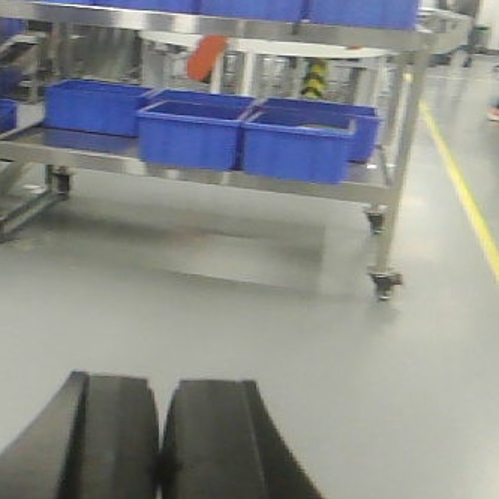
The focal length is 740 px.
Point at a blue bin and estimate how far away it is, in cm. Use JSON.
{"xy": [182, 134], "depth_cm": 239.0}
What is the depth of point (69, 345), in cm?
202.8
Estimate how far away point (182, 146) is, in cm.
240.4
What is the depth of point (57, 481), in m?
0.084
